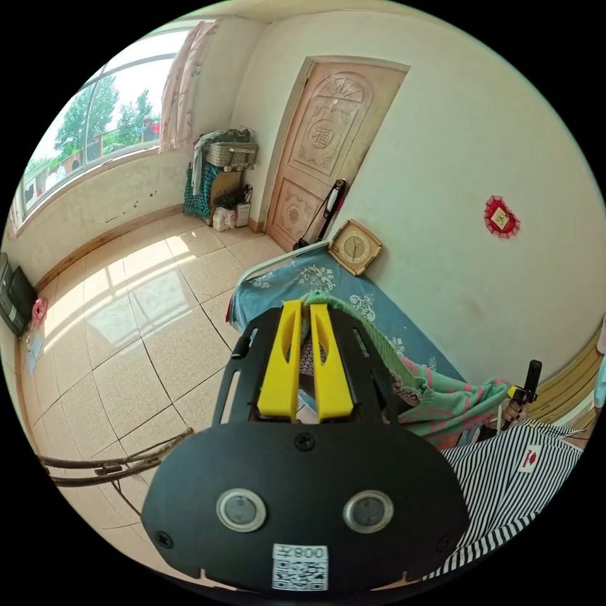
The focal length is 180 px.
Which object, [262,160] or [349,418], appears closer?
[349,418]

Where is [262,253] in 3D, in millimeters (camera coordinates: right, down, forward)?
(-501, -658, 2018)

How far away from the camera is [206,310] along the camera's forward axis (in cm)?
140.6

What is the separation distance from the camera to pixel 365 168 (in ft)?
3.314

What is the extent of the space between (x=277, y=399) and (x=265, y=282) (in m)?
1.030

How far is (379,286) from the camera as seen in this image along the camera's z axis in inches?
54.54

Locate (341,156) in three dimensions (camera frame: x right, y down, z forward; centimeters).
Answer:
(28.0, -118.9, 106.7)

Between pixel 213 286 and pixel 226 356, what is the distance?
71.4cm

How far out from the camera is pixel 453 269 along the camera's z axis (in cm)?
91.8

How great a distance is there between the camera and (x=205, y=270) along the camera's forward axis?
1.644 meters

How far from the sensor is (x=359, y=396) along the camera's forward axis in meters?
0.066

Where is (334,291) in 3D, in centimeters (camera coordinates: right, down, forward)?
(19.8, -11.5, 118.0)

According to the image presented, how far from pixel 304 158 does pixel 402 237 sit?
113.8cm

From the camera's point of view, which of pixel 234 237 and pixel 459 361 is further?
pixel 234 237

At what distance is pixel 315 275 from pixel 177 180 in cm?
243.8

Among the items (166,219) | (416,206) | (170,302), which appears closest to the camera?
(416,206)

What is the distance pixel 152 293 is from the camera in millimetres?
1313

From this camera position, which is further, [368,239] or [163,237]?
[163,237]

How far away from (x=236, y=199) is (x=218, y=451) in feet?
8.561

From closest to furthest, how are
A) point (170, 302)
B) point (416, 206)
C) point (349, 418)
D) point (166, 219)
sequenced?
point (349, 418) < point (416, 206) < point (170, 302) < point (166, 219)

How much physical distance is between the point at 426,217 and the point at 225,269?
5.975 feet

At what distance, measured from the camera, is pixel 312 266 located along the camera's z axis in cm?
127.5

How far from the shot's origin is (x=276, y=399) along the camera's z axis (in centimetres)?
6.6
